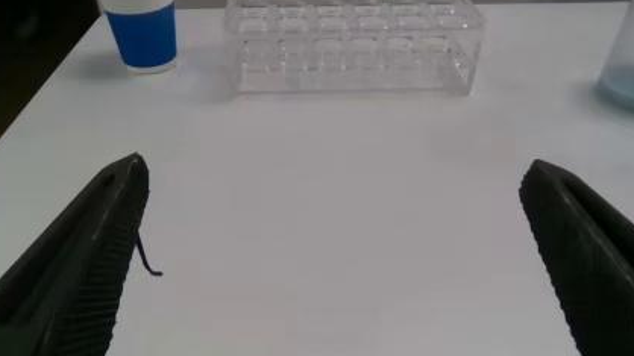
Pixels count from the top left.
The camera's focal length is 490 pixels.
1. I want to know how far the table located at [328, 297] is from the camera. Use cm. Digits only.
30.0
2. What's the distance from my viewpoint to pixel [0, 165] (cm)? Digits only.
39.1
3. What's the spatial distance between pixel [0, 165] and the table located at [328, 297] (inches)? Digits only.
11.7
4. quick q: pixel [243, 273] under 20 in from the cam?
Yes.
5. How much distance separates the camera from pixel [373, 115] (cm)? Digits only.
45.8
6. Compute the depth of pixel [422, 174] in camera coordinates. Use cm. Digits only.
39.3
